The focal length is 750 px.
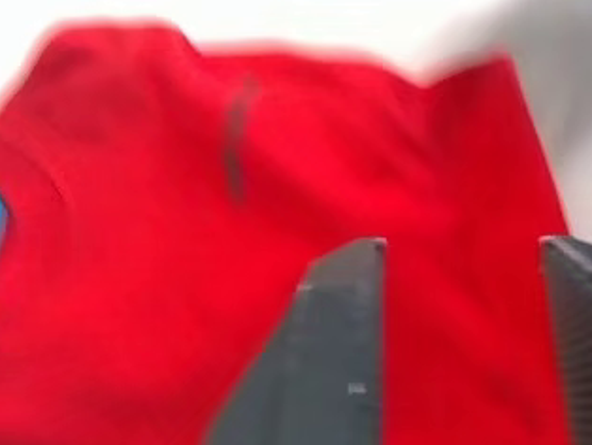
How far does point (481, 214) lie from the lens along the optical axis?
23.4 centimetres

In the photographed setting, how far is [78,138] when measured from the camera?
293mm

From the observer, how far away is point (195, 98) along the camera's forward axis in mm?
291

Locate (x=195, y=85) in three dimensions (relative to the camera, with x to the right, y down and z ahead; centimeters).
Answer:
(-3.9, -5.4, 29.9)

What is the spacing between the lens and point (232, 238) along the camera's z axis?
9.53 inches

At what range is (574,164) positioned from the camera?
0.247m

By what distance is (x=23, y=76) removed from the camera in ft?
1.102

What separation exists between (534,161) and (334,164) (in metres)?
0.068

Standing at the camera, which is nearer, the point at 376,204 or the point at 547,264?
the point at 547,264

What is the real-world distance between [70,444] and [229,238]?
0.080 meters

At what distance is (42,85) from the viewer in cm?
32.4

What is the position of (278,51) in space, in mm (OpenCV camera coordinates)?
(-7, -73, 317)

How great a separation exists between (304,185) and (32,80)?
149 mm

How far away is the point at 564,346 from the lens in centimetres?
8.7

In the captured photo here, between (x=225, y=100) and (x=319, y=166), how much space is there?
0.178ft

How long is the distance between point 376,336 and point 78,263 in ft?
0.613

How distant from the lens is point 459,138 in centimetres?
26.2

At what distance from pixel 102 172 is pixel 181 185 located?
0.104 ft

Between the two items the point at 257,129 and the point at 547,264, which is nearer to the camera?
the point at 547,264

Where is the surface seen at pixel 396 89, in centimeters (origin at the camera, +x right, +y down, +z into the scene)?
(4.0, -5.2, 28.7)
